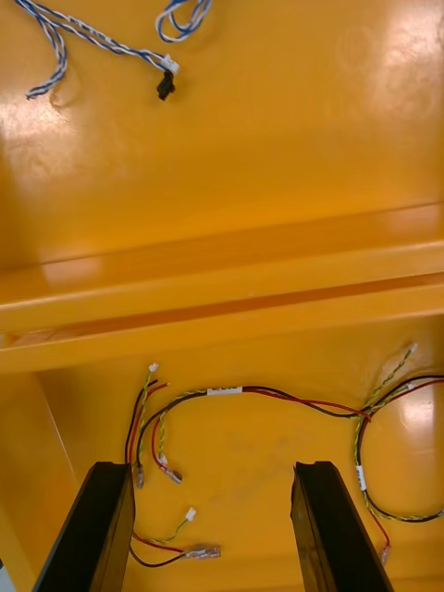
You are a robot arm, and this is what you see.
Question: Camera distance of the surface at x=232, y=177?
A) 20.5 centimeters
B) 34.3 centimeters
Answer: A

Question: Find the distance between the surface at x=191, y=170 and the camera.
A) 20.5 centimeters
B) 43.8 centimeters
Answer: A

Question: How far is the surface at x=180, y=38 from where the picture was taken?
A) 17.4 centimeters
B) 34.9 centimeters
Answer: A

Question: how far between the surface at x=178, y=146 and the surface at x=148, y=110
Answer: 2.4 centimeters

